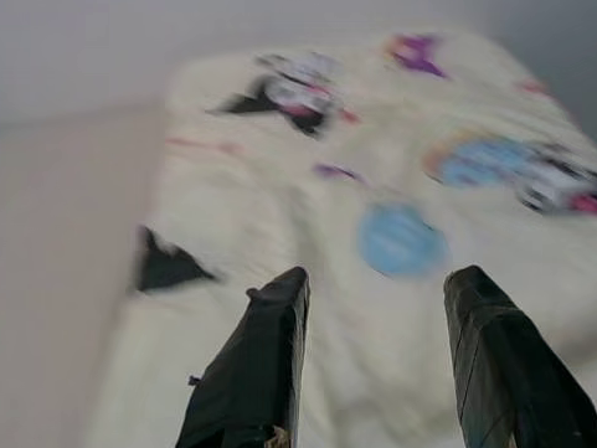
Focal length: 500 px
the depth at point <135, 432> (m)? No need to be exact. 0.41
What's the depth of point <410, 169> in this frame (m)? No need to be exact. 0.65
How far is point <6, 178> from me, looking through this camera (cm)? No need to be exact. 85
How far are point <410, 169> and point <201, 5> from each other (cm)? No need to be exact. 50
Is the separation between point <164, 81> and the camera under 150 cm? yes
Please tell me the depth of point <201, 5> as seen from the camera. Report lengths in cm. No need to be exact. 88
